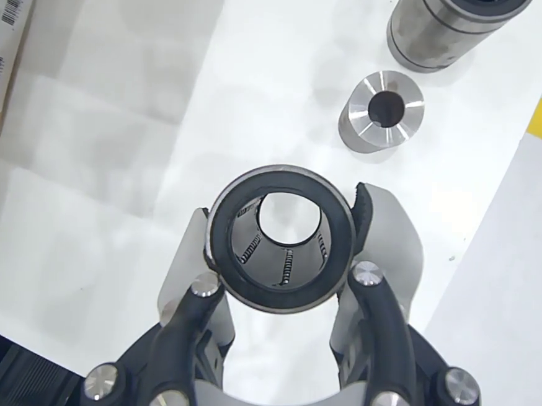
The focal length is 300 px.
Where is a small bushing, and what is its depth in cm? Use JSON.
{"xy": [382, 110], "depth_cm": 14.8}
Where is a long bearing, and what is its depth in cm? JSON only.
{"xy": [453, 0], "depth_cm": 11.7}
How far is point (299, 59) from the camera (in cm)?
19.2
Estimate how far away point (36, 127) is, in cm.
21.2
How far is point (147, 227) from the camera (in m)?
0.215
